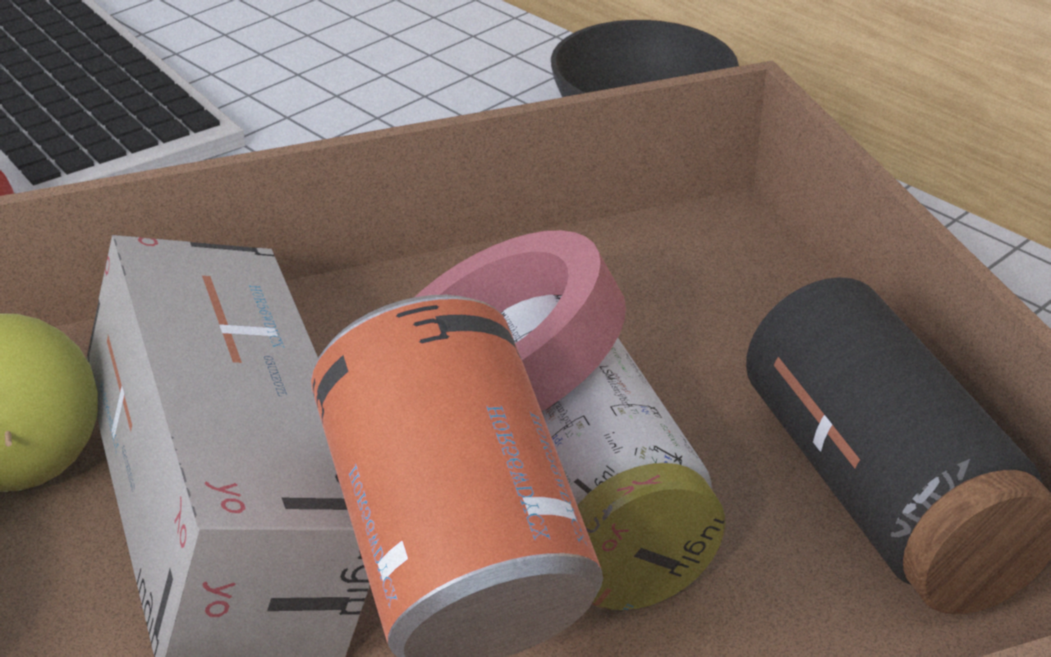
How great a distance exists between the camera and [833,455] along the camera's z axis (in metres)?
0.653

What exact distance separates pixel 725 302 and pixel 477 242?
0.441ft

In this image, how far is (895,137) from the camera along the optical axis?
109.1 cm

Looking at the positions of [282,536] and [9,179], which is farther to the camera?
[9,179]

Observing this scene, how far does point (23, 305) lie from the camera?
2.542 ft

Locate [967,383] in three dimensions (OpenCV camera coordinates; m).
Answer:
(0.196, 0.025, 0.723)

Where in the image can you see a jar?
[902,446]

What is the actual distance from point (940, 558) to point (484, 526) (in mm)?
193

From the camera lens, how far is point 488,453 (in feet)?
1.730

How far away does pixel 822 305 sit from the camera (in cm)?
69.0

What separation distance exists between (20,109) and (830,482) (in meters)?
0.525

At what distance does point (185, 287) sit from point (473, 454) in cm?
20.4

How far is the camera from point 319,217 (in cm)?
80.4

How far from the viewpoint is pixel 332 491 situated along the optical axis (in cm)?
59.1

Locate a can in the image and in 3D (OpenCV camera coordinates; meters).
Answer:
(452, 481), at (-0.023, 0.049, 0.521)

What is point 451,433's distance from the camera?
0.530 metres

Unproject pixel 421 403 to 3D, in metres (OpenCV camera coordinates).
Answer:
(-0.034, 0.025, 0.536)

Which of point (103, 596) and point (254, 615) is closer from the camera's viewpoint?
point (254, 615)

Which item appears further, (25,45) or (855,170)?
(25,45)
